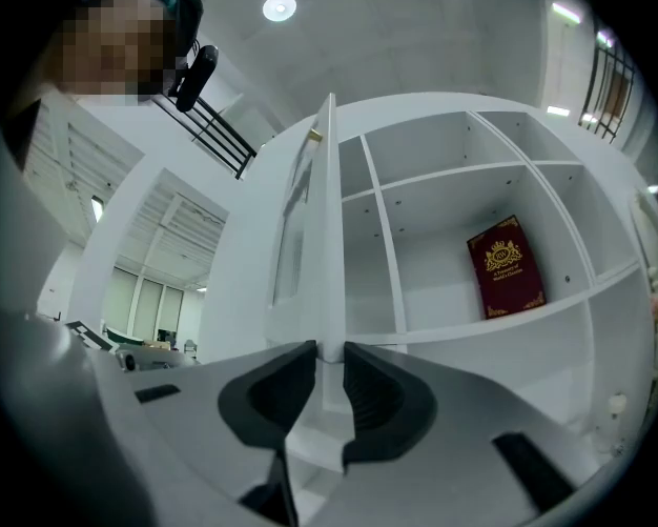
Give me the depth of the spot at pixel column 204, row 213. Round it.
Close to 70 in.
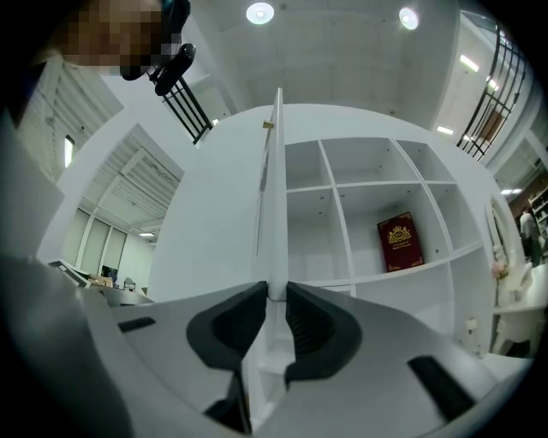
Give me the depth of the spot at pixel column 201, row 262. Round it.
Close to 29 in.
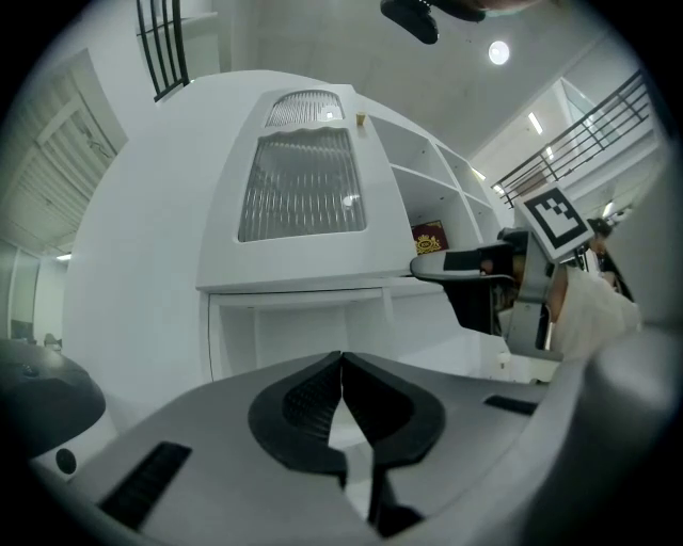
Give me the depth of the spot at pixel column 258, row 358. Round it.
Close to 15 in.
